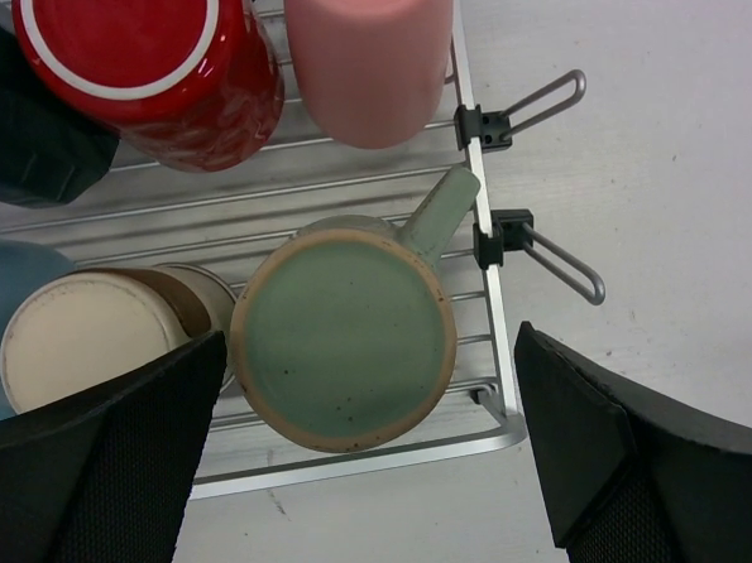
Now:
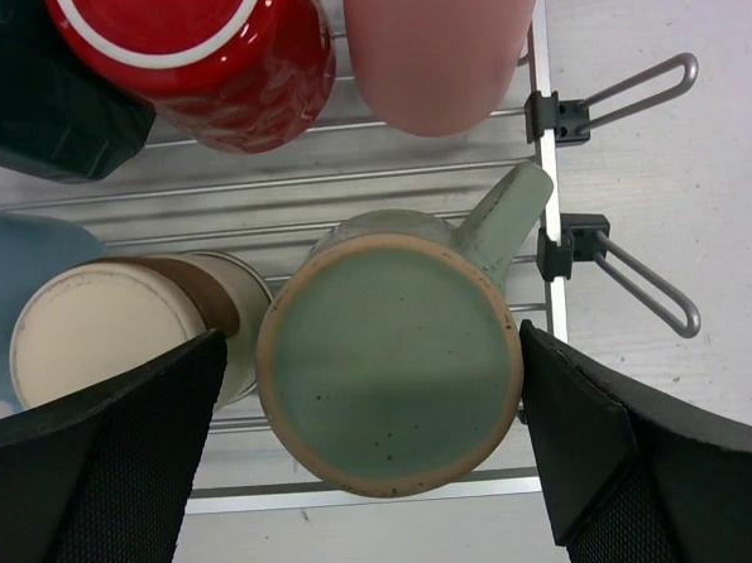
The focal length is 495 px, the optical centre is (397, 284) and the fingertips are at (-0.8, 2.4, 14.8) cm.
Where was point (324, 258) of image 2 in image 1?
[283, 251]
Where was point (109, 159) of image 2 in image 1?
[75, 184]
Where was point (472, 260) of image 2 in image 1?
[407, 247]
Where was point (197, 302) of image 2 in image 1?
[172, 303]
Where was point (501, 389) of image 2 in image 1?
[439, 352]
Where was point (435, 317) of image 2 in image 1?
[380, 296]
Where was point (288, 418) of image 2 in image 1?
[261, 392]
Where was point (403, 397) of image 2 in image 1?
[358, 365]
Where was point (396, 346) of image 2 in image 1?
[349, 323]
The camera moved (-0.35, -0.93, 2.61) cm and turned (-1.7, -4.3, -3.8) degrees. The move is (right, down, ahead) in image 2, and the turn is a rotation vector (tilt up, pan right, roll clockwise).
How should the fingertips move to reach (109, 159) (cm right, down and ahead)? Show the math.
In image 1: (75, 184)
Lens distortion: small
Without the rotation = (75, 184) rotated by (1.7, 4.3, 3.8) degrees = (131, 154)
Disparity in x = 131 - 109 = 22 px
Pixels from centre = 131 - 397 = -266 px
Depth = (focal length * move right - pixels from centre * move ahead) / disparity = (495 * (-0.35) - (-266) * 2.61) / 22 = (-173.25 - (-694.26)) / 22 = 521.01 / 22 = 23.7 cm
Right of the camera ≈ -14.0 cm
Down from the camera ≈ -6.0 cm
Offset = (right, down, depth) - fingertips = (-14.0, -6.0, 23.7) - (-0.8, 2.4, 14.8) = (-13.2, -8.4, 8.9) cm
Between the fingers? no
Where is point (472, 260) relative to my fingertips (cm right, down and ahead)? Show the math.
In image 1: (407, 247)
Lens distortion: small
Without the rotation = (407, 247) rotated by (1.7, 4.3, 3.8) degrees = (447, 234)
Disparity in y = 234 - 260 = -26 px
Pixels from centre = 234 - 284 = -50 px
Depth = (focal length * move down - pixels from centre * move ahead) / disparity = (495 * (-0.93) - (-50) * 2.61) / (-26) = (-460.35 - (-130.5)) / (-26) = -329.85 / (-26) = 12.7 cm
Right of the camera = (x - centre x) * depth / focal length = (472 - 397) * 12.7 / 495 = 1.9 cm
Down from the camera = (y - centre y) * depth / focal length = (260 - 284) * 12.7 / 495 = -0.6 cm
Offset = (right, down, depth) - fingertips = (1.9, -0.6, 12.7) - (-0.8, 2.4, 14.8) = (2.7, -3.0, -2.1) cm
Between the fingers? no
